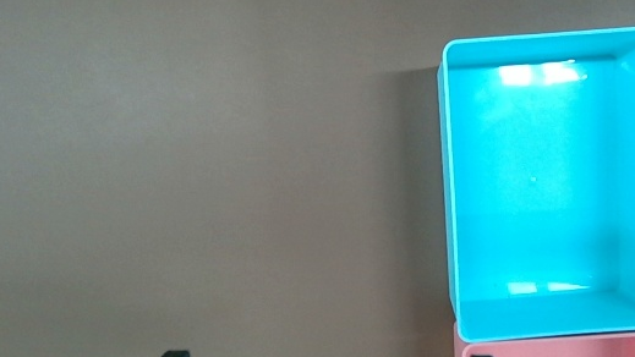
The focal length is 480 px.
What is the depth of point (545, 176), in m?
0.598
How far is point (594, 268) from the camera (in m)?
0.609
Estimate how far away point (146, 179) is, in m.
0.598
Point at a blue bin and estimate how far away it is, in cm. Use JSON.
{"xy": [559, 122], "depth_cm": 59.1}
